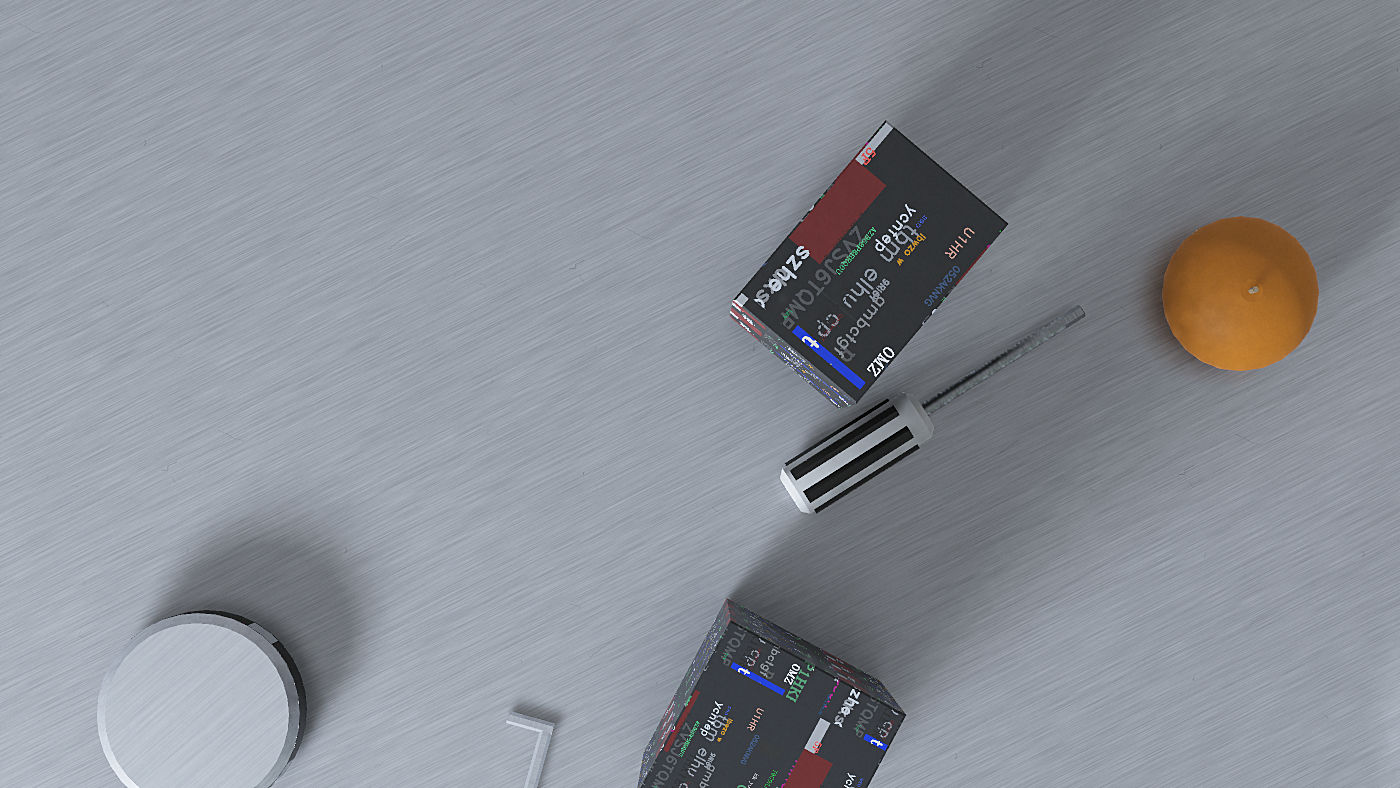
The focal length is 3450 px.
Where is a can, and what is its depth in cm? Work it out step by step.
Position in the image: (202, 705)
Edge pixels: (98, 698), (305, 698)
Apparent size = 305 - 98 = 207 px
Physical size ≈ 8.6 cm
Depth = focal length × physical size / apparent size = 3450 × 8.6 / 207 = 143.3 cm
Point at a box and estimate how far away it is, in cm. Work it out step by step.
Position in the image: (866, 267)
Edge pixels: (805, 216), (927, 319)
Apparent size = √((927 - 805)² + (319 - 216)²) = 160 px
Physical size ≈ 6.1 cm
Depth = focal length × physical size / apparent size = 3450 × 6.1 / 160 = 131.5 cm
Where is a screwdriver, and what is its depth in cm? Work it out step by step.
Position in the image: (889, 432)
Edge pixels: (791, 494), (1082, 309)
Apparent size = √((1082 - 791)² + (494 - 309)²) = 345 px
Physical size ≈ 14.7 cm
Depth = focal length × physical size / apparent size = 3450 × 14.7 / 345 = 147.0 cm
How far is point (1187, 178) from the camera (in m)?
1.48
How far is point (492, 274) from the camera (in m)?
1.48
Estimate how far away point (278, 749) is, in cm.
144.2
